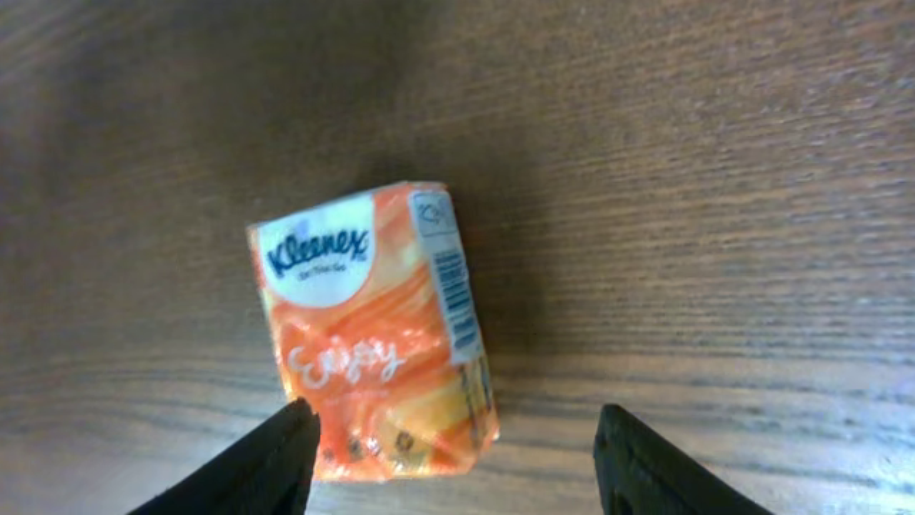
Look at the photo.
In the gripper's frame of reference, is the barcode near (455, 292) up or down from the jaws' axis, and how much?
Up by 0.5 inches
How far is the barcode near (455, 292) beyond where the jaws currently end, along the gripper axis?
About 1.3 inches
